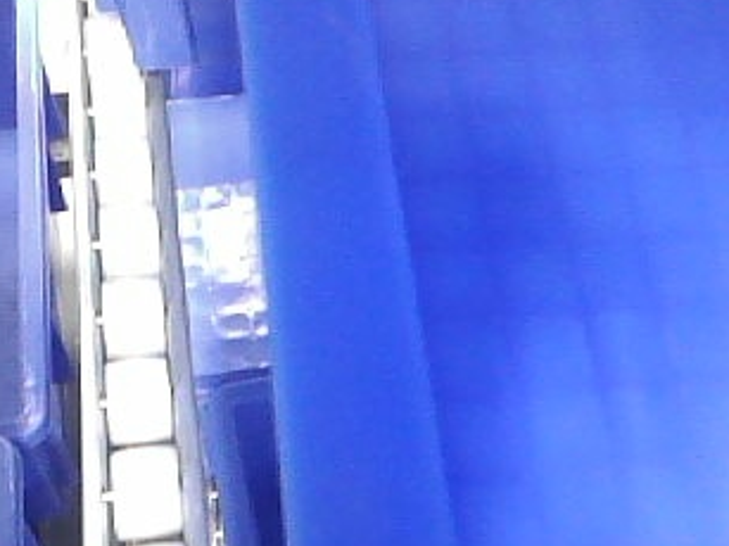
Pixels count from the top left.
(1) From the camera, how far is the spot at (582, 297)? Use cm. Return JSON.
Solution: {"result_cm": 30.0}
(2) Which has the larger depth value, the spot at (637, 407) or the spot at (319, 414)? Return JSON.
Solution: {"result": "spot at (637, 407)"}
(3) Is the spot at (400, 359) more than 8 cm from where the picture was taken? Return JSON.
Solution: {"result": true}
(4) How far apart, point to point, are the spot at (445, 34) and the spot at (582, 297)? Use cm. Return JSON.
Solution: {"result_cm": 9.5}
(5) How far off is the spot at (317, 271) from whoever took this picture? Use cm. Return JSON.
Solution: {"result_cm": 12.6}
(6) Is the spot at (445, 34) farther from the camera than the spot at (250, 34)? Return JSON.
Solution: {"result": true}
